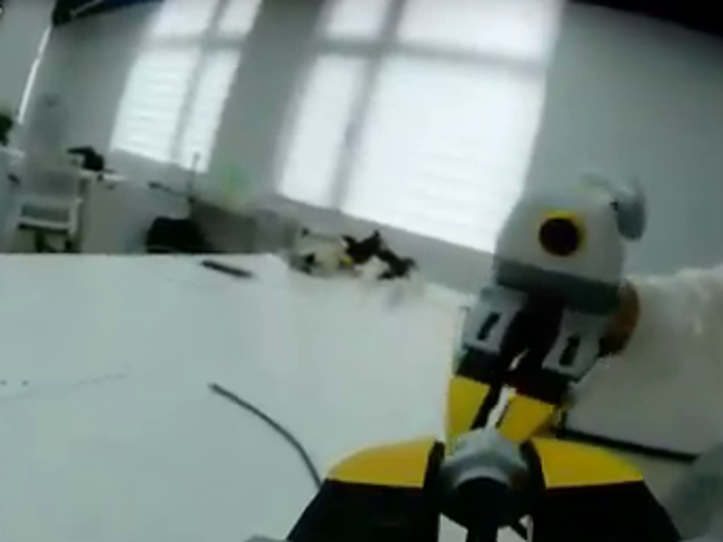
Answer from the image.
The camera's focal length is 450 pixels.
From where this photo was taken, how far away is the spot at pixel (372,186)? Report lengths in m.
I'd say 2.663 m.
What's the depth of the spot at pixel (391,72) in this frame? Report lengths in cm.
Approximately 257.9 cm.
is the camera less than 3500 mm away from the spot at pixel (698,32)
Yep.
